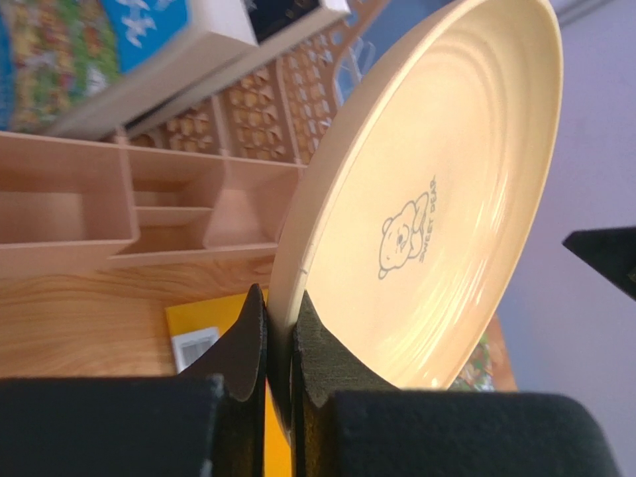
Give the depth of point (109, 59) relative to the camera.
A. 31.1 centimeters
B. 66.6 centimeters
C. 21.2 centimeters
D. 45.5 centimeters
C
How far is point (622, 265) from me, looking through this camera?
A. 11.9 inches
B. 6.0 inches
A
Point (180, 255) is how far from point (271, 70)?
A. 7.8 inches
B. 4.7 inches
A
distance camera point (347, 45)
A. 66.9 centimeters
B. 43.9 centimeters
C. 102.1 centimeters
B
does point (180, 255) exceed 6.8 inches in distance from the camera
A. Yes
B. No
A
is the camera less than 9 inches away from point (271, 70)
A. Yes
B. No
B
